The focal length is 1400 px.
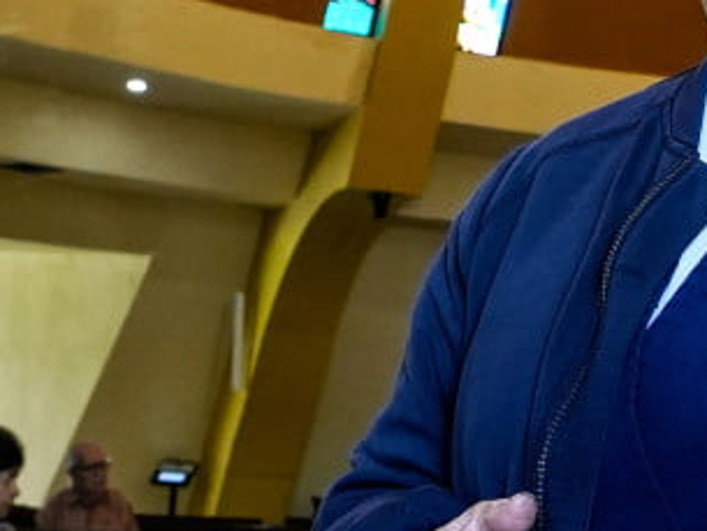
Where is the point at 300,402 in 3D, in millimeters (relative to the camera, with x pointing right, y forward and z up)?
(-333, 9258, -881)

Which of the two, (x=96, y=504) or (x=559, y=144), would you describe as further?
(x=96, y=504)

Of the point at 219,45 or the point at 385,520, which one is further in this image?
the point at 219,45

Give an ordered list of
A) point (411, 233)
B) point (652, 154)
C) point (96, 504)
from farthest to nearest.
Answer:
point (411, 233) → point (96, 504) → point (652, 154)

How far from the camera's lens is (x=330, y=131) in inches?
352

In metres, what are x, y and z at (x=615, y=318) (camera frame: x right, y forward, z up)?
(0.19, 1.01, -0.04)

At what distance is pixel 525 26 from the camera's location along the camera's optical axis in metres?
8.89

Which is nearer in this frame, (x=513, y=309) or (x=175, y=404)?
(x=513, y=309)

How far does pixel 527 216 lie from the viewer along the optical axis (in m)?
1.20

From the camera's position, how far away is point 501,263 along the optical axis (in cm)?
119

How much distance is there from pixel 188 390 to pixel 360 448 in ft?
28.2

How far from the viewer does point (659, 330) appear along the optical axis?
3.28ft

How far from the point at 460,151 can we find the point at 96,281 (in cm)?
260

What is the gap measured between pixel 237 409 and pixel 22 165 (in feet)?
6.75

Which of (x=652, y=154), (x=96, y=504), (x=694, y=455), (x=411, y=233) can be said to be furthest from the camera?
(x=411, y=233)

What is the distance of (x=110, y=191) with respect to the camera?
940 cm

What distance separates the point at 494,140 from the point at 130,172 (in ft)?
7.40

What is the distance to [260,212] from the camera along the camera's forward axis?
9.74 meters

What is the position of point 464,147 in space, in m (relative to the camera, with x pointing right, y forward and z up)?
(0.71, 8.99, 0.76)

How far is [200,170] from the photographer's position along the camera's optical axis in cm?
904

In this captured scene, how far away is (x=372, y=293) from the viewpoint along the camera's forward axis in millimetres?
9537

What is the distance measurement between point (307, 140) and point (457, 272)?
8.01 m

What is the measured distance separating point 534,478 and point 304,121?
8007 millimetres
